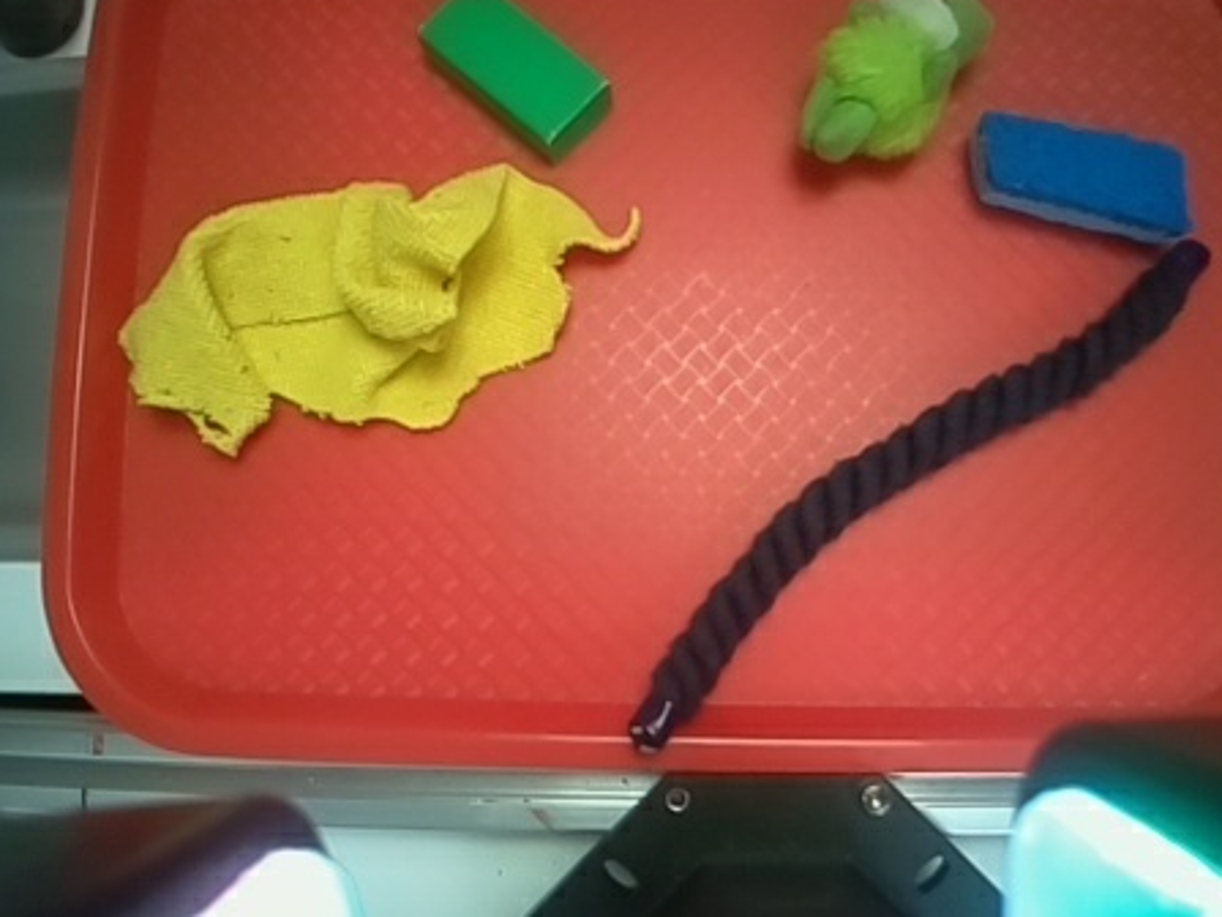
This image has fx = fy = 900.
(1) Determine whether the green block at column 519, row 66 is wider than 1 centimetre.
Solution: Yes
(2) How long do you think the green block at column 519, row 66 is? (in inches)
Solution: Approx. 2.5 inches
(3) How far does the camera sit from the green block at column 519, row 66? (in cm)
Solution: Approx. 27.5 centimetres
